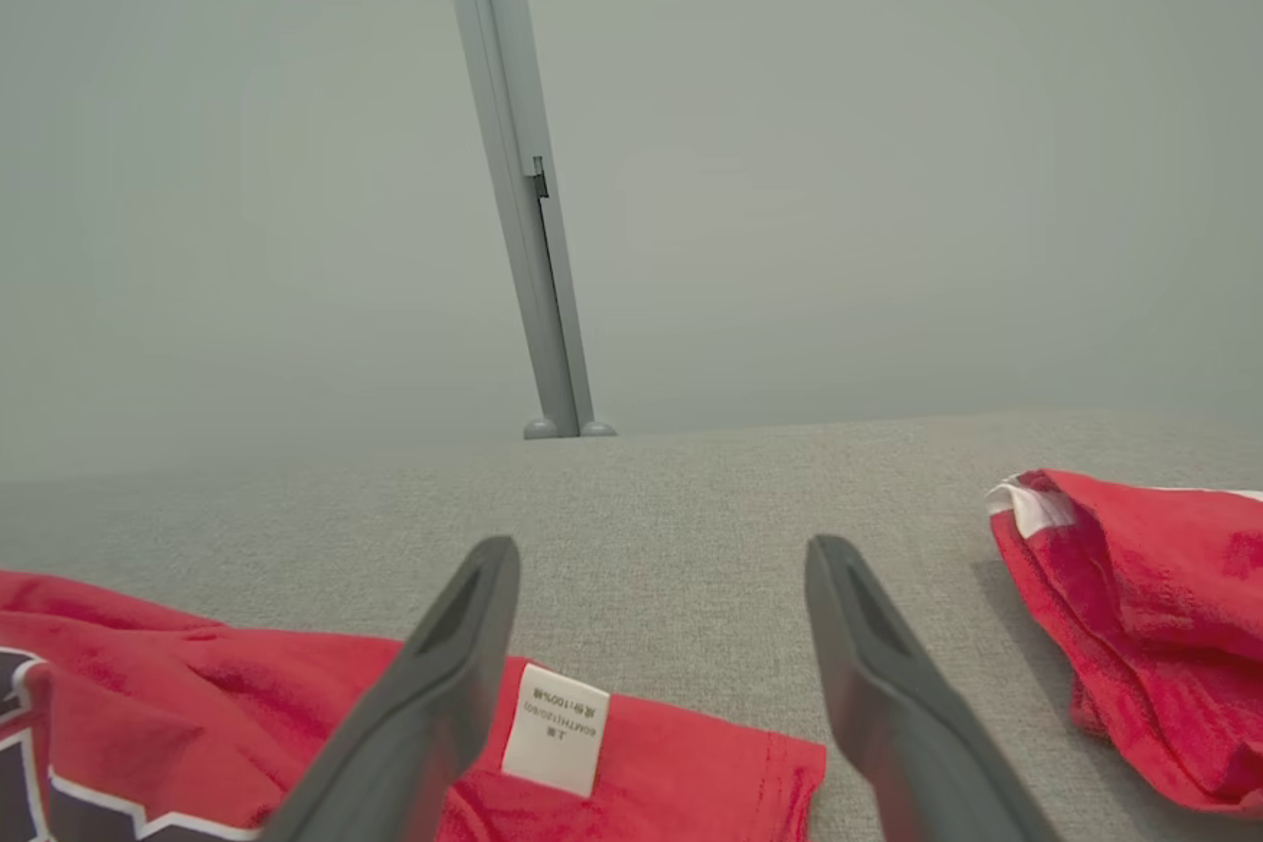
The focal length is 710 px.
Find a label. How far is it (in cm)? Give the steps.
Position in the image: (556, 727)
Opposite edges: (514, 720), (601, 740)
Apparent size = √((601 - 514)² + (740 - 720)²) = 89 px
Physical size ≈ 2.4 cm
Distance = focal length · physical size / apparent size = 710 · 2.4 / 89 = 19.1 cm
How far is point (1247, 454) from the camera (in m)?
0.369
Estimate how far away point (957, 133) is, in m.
0.588
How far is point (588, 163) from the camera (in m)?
0.640
